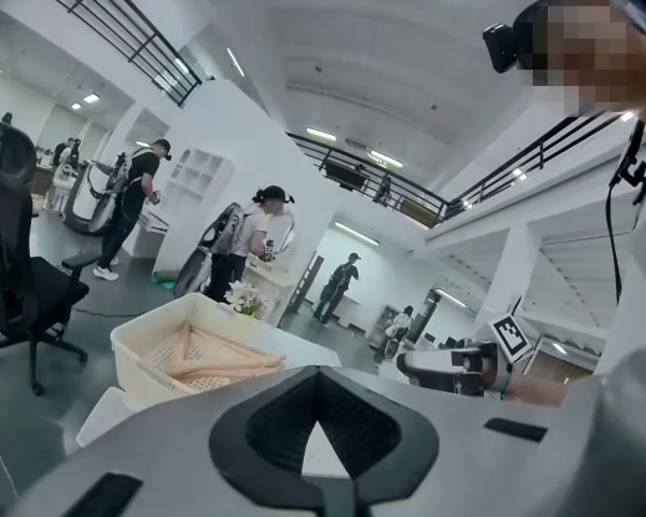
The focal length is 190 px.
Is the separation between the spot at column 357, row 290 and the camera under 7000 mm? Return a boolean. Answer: true
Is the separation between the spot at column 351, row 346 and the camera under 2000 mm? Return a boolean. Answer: false
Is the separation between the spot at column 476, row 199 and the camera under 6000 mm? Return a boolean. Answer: true
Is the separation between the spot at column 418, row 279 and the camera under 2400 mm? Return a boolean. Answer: false
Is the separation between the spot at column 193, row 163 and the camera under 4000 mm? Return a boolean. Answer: true
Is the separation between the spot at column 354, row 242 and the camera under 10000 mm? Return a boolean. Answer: true
